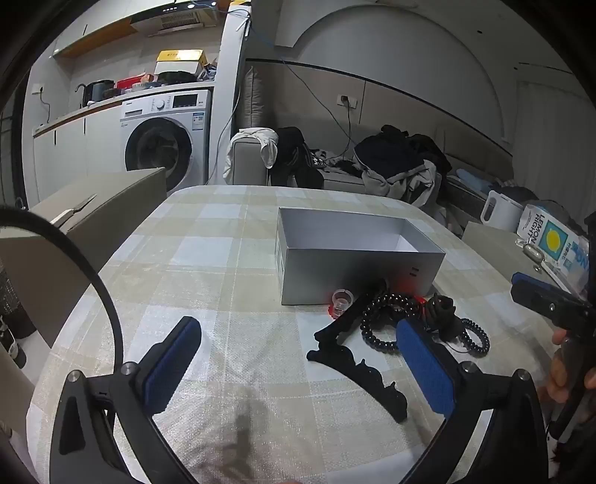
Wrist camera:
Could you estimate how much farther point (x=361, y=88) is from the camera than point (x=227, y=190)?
By about 100.6cm.

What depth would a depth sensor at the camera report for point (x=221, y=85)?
It's 99.0cm away.

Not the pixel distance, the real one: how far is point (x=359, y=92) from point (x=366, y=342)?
That's roughly 204.1cm.

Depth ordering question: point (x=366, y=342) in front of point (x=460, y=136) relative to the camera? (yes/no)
Yes

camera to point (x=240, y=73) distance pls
Around 101.7cm.

